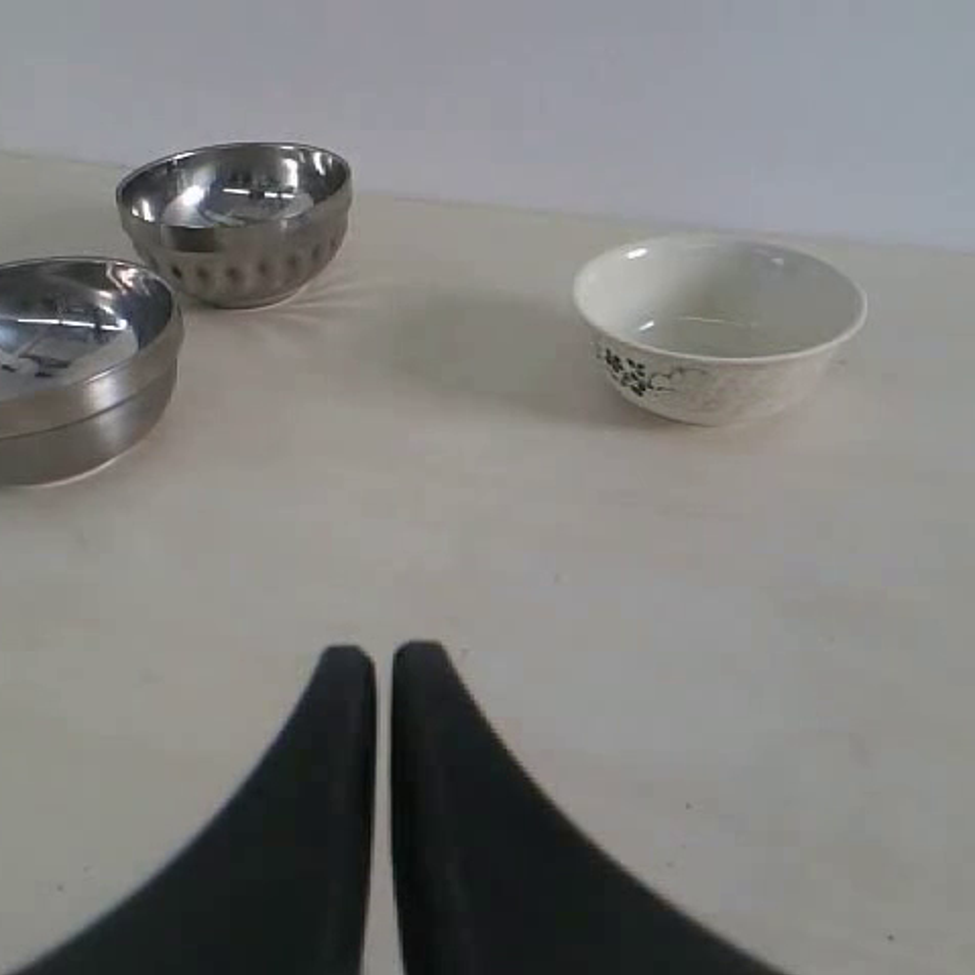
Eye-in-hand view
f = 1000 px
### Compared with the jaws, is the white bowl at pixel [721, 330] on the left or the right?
right

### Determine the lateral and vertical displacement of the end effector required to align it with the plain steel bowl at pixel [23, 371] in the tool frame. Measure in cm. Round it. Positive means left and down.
(17, 6)

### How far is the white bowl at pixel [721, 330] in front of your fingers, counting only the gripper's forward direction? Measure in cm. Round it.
40

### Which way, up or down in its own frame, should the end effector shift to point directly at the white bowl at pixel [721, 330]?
down

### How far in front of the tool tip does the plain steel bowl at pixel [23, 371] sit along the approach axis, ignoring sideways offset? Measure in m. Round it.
0.36

